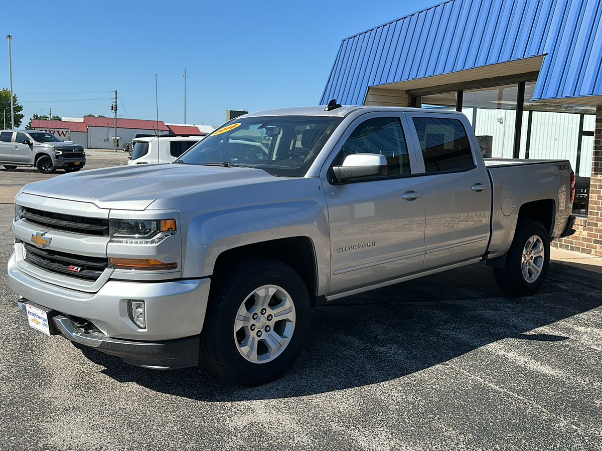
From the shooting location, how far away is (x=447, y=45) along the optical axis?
425 inches

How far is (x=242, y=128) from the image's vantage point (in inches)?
215

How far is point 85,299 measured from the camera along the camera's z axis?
12.3ft

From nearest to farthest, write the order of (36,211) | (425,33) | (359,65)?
(36,211) < (425,33) < (359,65)

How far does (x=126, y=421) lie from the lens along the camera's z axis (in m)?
3.69

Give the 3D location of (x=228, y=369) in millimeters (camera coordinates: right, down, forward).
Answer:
(-467, 933, 3958)

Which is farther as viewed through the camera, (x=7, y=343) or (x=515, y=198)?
(x=515, y=198)

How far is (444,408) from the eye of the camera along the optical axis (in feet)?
12.5

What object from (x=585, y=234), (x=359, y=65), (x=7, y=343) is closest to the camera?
(x=7, y=343)

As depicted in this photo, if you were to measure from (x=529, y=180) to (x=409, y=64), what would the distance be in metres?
6.17

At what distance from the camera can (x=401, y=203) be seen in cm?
498

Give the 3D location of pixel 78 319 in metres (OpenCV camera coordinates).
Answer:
(-1.41, 0.60, 3.93)

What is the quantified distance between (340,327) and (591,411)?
91.6 inches

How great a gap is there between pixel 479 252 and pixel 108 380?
12.0 feet

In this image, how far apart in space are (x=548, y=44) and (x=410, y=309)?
16.1ft

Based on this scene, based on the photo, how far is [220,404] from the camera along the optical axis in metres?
3.94

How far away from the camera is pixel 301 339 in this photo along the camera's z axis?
434 centimetres

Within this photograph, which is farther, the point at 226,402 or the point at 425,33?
the point at 425,33

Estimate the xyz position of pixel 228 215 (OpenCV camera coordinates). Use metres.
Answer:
(-0.46, -0.06, 3.90)

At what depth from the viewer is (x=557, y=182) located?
684 centimetres

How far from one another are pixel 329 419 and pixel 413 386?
0.78 metres

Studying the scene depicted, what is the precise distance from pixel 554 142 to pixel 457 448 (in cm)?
867

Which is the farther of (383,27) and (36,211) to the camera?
(383,27)
